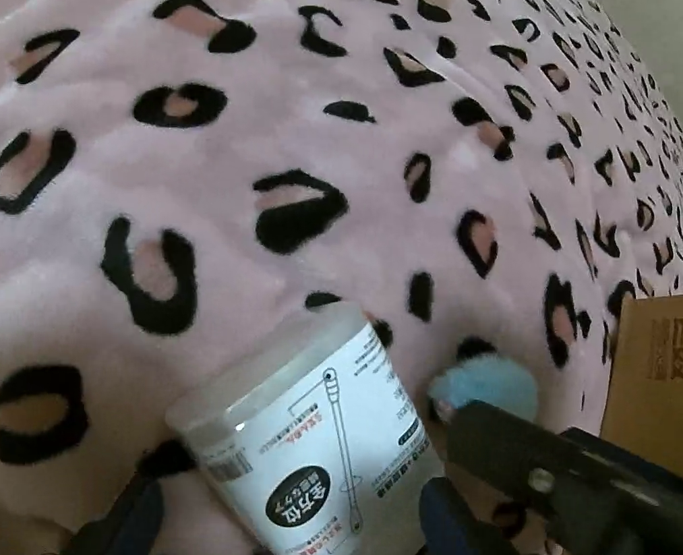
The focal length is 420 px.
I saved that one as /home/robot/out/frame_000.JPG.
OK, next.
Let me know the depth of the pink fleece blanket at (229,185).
128 mm
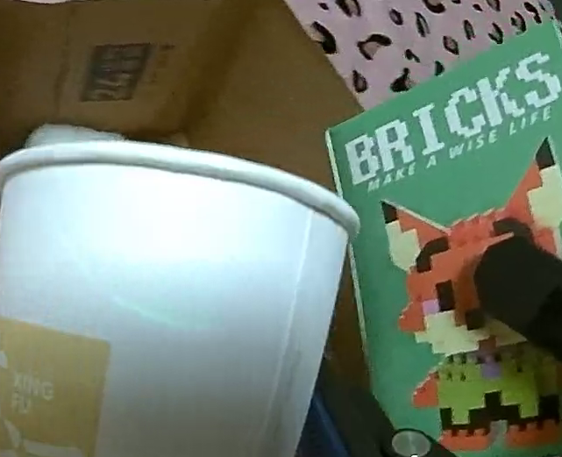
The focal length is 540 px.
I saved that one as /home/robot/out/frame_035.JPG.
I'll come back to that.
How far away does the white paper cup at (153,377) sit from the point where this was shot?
70 mm
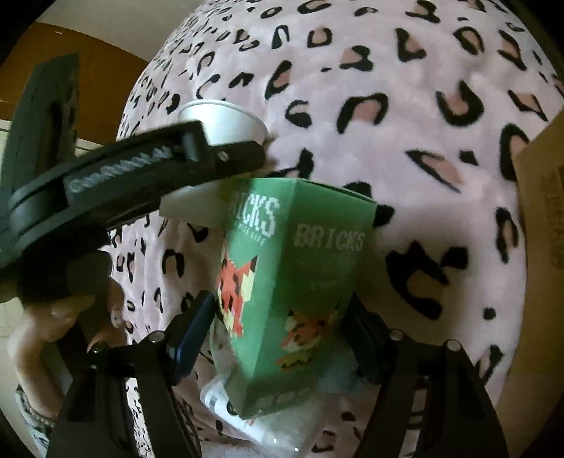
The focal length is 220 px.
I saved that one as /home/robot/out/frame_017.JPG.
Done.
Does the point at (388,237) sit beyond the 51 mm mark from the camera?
yes
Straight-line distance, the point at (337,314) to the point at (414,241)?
52 mm
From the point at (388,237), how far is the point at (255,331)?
77 mm
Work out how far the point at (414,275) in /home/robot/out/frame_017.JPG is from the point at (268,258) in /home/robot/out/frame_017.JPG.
74 mm
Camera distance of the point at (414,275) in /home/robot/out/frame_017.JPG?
91 mm
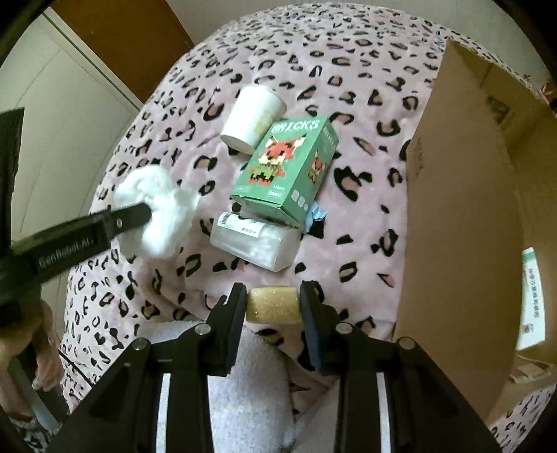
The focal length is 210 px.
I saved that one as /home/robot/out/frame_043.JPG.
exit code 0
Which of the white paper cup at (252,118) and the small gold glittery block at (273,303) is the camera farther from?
the white paper cup
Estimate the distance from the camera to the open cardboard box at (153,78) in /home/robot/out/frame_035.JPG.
270 mm
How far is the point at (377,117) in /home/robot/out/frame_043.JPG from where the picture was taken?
241 mm
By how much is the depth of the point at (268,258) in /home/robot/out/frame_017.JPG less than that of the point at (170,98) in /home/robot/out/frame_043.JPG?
302 mm
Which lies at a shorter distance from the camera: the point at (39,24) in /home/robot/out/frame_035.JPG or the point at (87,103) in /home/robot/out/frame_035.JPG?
the point at (39,24) in /home/robot/out/frame_035.JPG
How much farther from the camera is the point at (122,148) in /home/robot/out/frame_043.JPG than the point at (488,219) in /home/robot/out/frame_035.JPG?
265 mm
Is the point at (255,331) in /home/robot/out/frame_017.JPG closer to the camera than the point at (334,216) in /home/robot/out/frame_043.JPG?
yes
